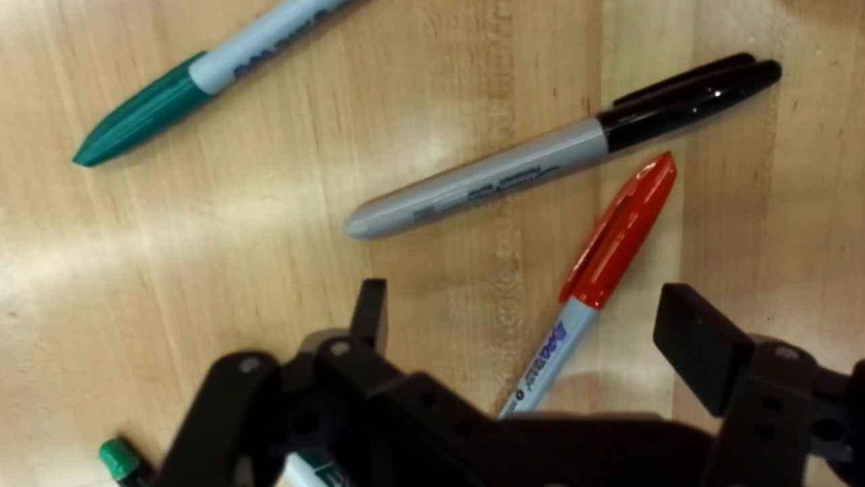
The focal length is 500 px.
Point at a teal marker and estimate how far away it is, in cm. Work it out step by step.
Position in the image: (208, 72)
Edge pixels: (194, 55), (218, 92)
Span in the image = sqrt((218 - 194)^2 + (92 - 55)^2) = 44 px
Actual span: about 1.3 cm
Distance from the camera = focal length * actual span / span in the image = 500 * 1.3 / 44 = 14.8 cm
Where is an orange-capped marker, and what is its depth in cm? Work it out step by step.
Position in the image: (635, 208)
Edge pixels: (569, 275), (607, 298)
Span in the image = sqrt((607 - 569)^2 + (298 - 275)^2) = 44 px
Actual span: about 1.4 cm
Distance from the camera = focal length * actual span / span in the image = 500 * 1.4 / 44 = 15.9 cm
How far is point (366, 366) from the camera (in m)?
0.106
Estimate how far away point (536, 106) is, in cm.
15.4
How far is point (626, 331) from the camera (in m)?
0.174
